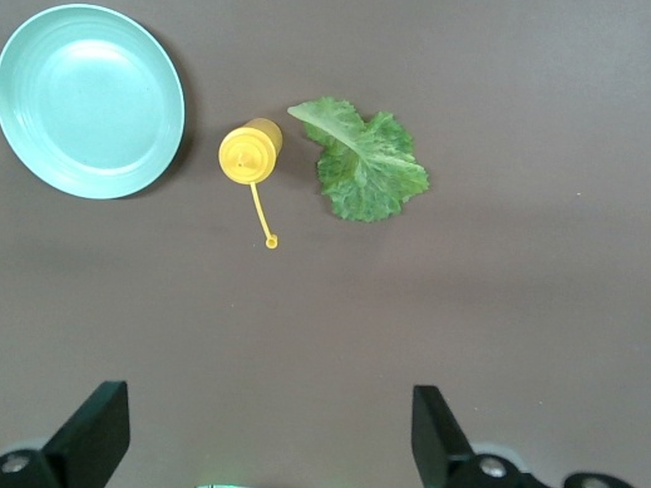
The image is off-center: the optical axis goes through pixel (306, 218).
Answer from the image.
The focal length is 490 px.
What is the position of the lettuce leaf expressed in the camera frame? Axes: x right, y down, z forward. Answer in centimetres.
(6.9, -5.1, 53.1)
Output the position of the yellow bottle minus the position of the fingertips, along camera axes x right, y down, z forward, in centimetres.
(-3.3, -11.8, 22.8)
